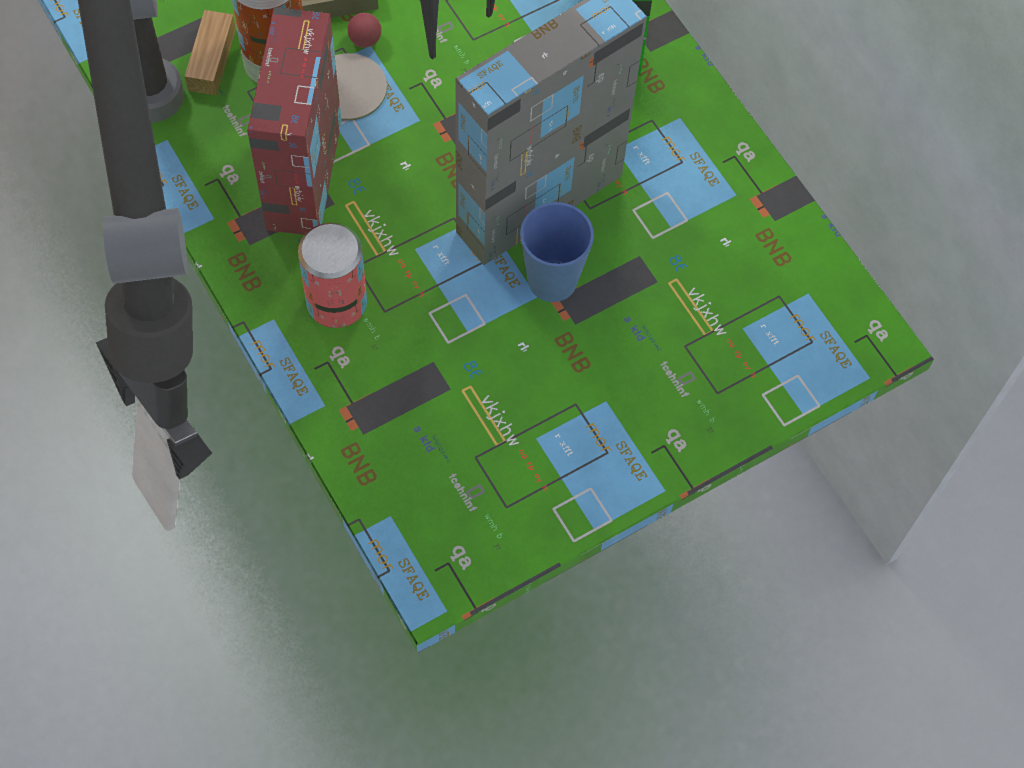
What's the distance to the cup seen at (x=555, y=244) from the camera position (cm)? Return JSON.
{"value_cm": 199}
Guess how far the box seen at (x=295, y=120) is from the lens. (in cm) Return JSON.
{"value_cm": 184}
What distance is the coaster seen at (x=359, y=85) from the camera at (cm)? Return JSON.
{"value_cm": 210}
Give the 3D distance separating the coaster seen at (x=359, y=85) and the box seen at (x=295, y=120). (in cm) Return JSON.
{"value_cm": 27}
